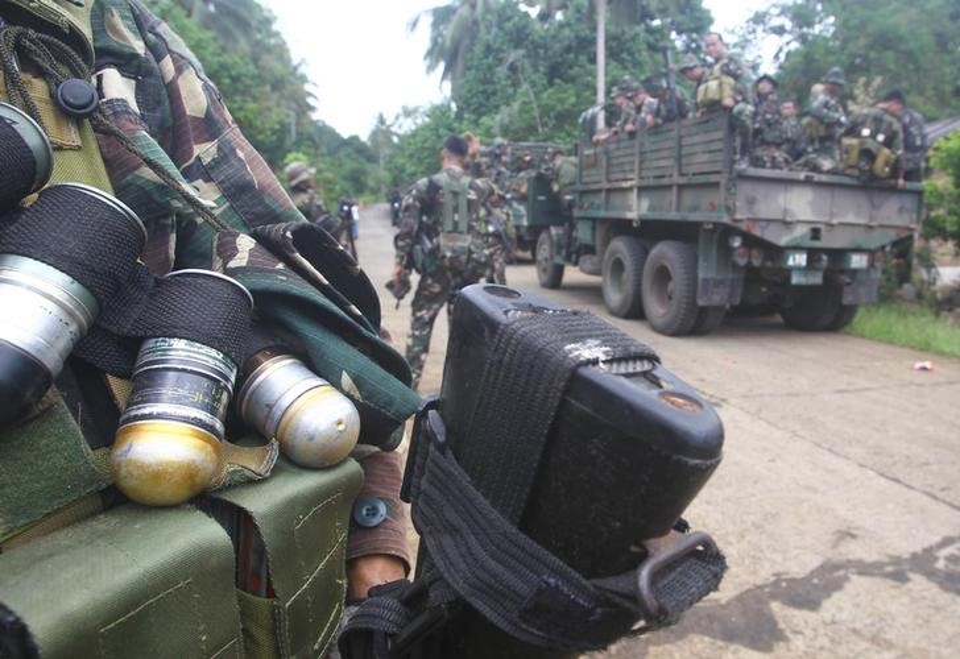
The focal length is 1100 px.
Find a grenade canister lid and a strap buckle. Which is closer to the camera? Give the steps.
Grenade canister lid: at (110, 203), depth ≈ 45.0 cm
Strap buckle: at (421, 435), depth ≈ 50.0 cm
Depths: 45.0 < 50.0
Closer: grenade canister lid
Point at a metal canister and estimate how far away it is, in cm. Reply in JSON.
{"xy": [173, 418], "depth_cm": 43.1}
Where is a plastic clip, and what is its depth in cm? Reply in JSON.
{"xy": [662, 562], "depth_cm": 40.2}
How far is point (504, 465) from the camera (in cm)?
43.8
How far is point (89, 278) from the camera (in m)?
0.435
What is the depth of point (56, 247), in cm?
42.7
